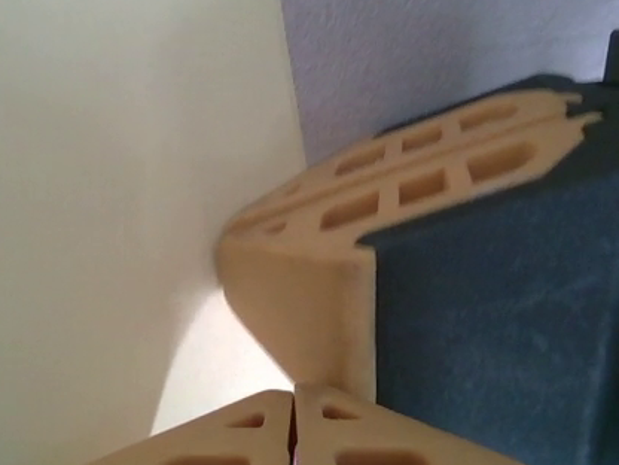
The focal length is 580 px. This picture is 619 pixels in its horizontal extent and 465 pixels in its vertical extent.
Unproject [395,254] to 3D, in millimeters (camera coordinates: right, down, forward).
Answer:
(11, 3, 77)

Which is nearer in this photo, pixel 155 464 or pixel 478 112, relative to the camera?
pixel 155 464

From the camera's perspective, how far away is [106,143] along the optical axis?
0.09 metres

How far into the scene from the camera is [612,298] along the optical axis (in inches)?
2.98

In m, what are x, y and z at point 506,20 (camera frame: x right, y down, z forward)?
(0.046, -0.050, 0.135)

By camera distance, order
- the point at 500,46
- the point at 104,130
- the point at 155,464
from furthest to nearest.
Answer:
the point at 500,46
the point at 104,130
the point at 155,464

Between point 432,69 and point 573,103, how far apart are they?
0.132ft

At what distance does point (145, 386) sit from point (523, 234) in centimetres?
7.5

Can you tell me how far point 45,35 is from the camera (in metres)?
0.08

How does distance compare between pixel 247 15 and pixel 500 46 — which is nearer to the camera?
pixel 247 15

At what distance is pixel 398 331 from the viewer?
8.2 centimetres

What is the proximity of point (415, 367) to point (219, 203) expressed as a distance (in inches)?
1.81

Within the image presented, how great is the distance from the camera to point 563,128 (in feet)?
0.28

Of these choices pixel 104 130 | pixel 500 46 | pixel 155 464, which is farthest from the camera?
pixel 500 46

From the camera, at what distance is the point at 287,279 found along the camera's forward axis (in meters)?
0.09

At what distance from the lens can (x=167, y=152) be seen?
0.319 feet

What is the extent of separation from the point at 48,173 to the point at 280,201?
40mm

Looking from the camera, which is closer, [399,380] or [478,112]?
[399,380]

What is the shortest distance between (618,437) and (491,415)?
0.02m

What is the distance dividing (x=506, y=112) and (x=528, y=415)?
0.166 ft

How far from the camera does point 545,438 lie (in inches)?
3.43

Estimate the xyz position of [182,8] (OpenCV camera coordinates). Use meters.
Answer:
(-0.020, -0.036, 0.090)

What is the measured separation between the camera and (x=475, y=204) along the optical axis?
0.07 m
